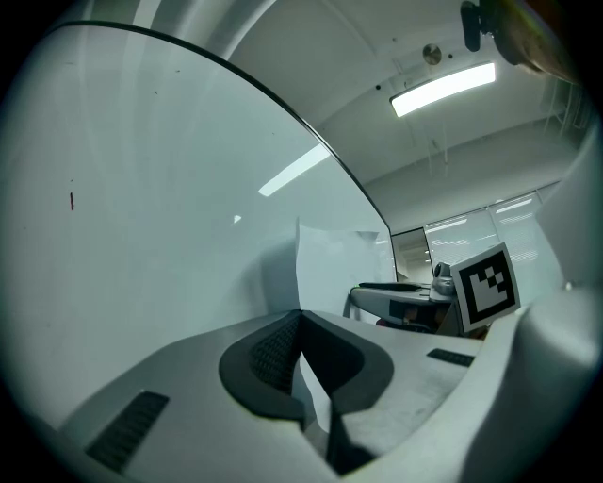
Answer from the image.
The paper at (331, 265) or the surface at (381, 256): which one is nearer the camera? the paper at (331, 265)
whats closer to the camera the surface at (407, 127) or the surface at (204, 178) the surface at (204, 178)
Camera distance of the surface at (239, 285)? 9.1 cm
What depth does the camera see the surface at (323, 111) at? 130.0 cm
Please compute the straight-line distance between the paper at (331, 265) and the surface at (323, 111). 192.7 cm
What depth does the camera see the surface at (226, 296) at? 8.3 cm
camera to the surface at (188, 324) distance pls 6.2 cm
